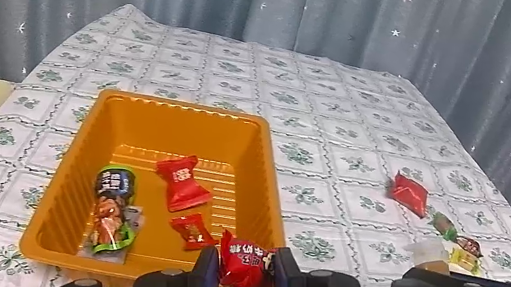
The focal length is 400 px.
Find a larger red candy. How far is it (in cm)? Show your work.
Pixel: (182, 182)
Edge pixels: (176, 158), (191, 208)
Span in the image = √((191 − 176)² + (208 − 158)²) = 52 px
Physical span ≈ 6.0 cm
Distance = focal length × physical span / span in the image = 400 × 6.0 / 52 = 46.2 cm
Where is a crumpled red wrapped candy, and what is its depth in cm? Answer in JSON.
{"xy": [247, 261], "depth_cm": 14.1}
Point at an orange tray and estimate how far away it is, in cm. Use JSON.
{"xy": [259, 164], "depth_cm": 44.8}
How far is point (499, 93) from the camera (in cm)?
101.4
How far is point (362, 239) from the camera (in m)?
0.461
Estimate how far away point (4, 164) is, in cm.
41.0
